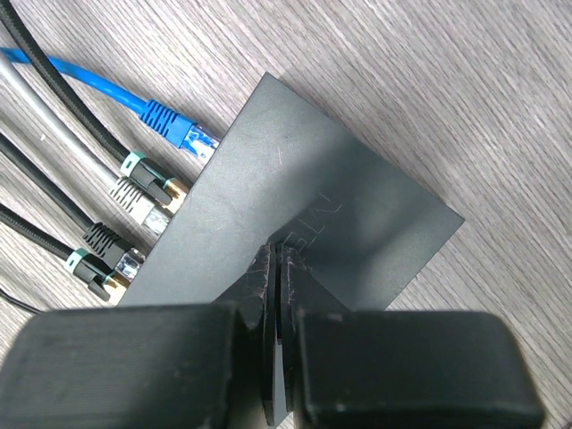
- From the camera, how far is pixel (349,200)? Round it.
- Roughly 14 centimeters.
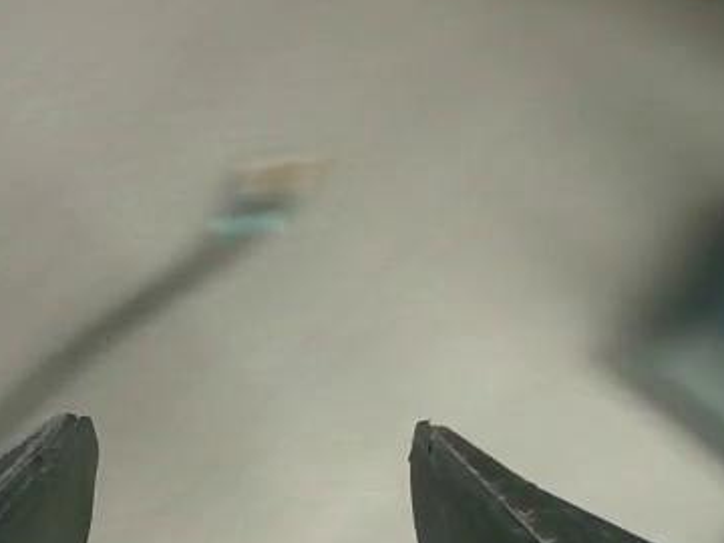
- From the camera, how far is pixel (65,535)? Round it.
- Roughly 12 centimeters.
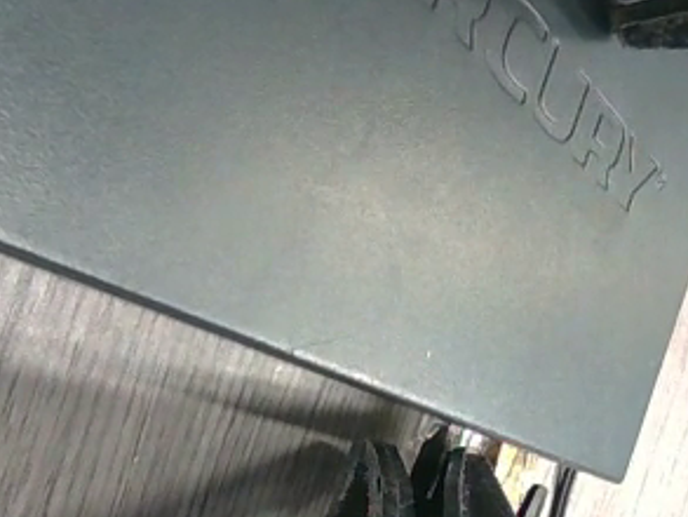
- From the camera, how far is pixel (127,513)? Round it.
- Roughly 12 centimeters.
